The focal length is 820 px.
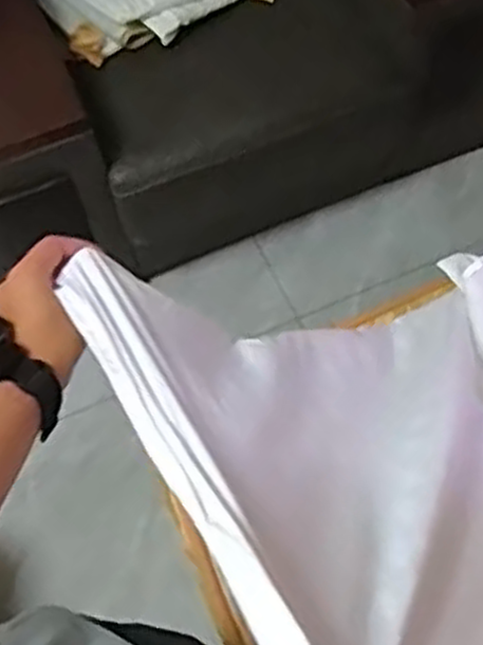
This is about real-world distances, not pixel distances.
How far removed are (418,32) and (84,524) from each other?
1.07 meters

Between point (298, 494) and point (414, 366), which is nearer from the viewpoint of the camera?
point (298, 494)

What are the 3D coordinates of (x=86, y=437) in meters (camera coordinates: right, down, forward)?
(-0.298, 0.220, 1.587)

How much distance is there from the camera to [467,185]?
1.78 metres

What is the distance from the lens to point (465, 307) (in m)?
1.03

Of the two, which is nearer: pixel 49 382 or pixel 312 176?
pixel 49 382

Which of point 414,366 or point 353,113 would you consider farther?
point 353,113

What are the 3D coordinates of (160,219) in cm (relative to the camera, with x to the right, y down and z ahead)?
(-14.8, -18.8, 149.7)

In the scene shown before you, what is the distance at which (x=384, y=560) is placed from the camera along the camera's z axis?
1.935 feet

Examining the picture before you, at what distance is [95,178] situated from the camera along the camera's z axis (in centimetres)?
134.8

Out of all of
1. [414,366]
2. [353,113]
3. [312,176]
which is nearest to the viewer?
[414,366]

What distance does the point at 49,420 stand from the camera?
610 mm

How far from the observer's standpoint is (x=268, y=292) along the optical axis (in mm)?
1704

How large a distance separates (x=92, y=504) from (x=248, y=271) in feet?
1.85

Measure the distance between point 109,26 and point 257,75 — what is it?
29.2cm

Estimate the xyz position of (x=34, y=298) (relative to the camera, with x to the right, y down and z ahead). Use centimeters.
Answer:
(-15.1, -1.7, 60.5)

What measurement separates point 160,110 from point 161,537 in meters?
0.81

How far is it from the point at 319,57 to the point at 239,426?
86.5 centimetres

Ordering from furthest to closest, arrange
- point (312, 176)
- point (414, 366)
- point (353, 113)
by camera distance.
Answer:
point (312, 176)
point (353, 113)
point (414, 366)

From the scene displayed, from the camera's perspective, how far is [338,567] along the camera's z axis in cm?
56.2

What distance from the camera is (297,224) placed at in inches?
69.25

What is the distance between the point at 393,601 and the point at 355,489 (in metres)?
0.12

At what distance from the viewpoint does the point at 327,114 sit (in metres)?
1.43
